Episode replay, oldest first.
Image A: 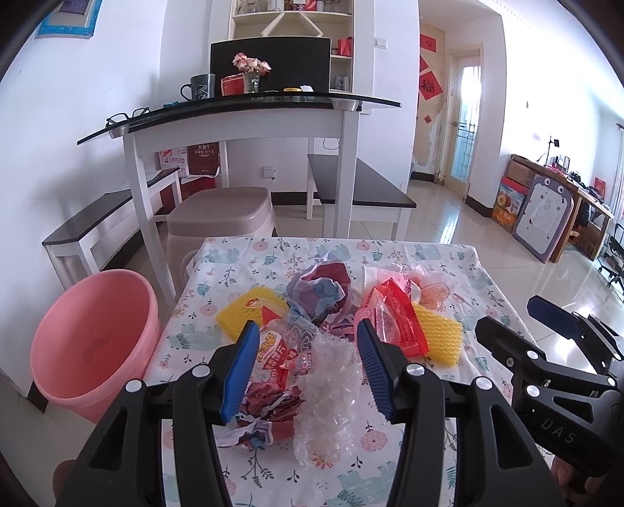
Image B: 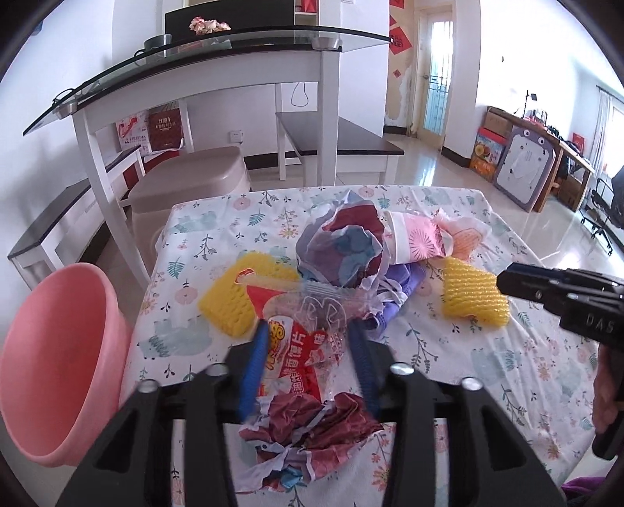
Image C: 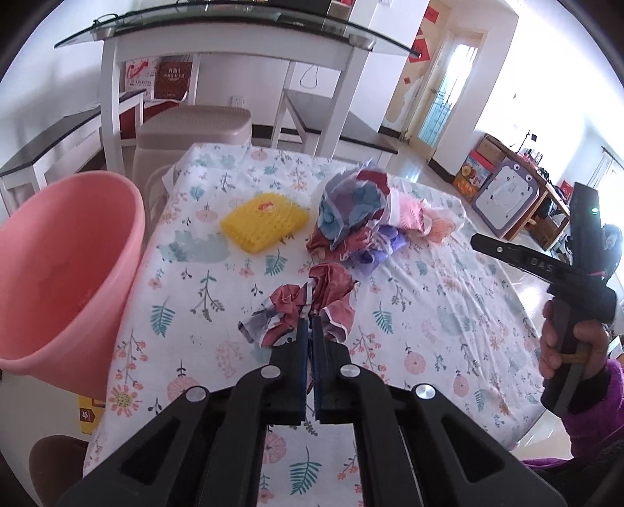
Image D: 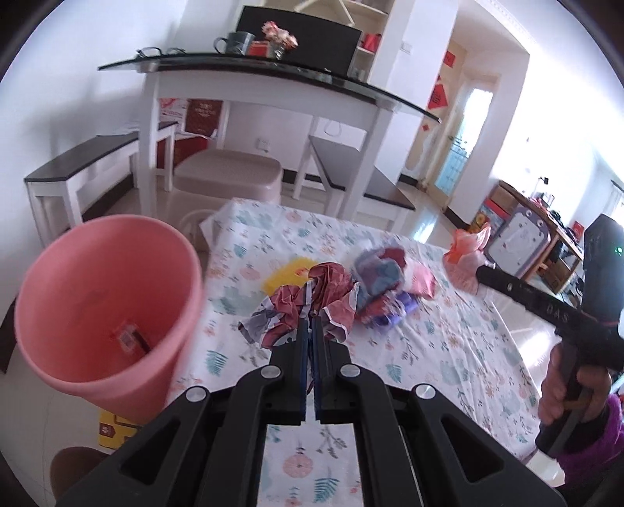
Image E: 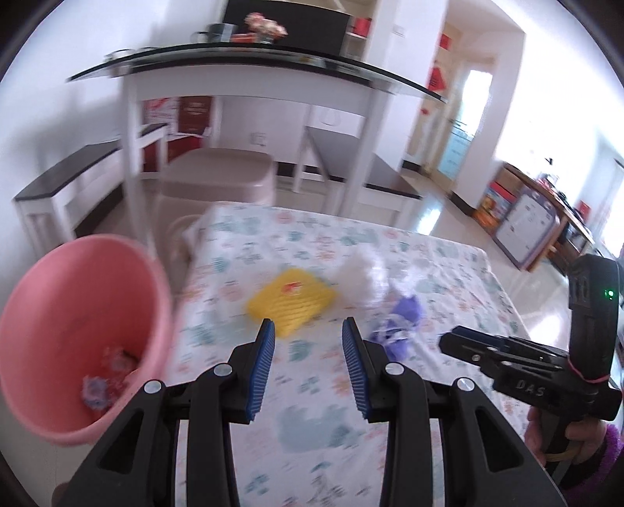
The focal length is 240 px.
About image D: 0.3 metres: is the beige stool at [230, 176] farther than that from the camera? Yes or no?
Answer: Yes
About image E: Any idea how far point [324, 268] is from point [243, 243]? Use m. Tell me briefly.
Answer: Roughly 0.106 metres in a straight line.
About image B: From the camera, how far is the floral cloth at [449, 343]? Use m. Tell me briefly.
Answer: About 0.168 metres from the camera.
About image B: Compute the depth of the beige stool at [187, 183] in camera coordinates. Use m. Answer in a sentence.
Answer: I'd estimate 0.424 metres.
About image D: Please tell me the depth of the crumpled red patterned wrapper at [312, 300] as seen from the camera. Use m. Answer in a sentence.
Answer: It's roughly 0.146 metres from the lens.
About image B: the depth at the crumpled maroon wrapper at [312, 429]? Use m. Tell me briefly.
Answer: About 0.105 metres.
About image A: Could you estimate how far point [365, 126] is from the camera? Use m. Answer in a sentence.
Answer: It's about 1.525 metres away.
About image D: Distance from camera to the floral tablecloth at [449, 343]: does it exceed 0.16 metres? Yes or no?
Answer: Yes
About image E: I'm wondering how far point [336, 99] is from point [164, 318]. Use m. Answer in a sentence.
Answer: My estimate is 0.521 metres.
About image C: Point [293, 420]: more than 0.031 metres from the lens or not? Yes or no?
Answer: Yes
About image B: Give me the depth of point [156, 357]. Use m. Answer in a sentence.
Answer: The depth is 0.151 metres.
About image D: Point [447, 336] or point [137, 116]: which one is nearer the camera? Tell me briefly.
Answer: Should be point [447, 336].
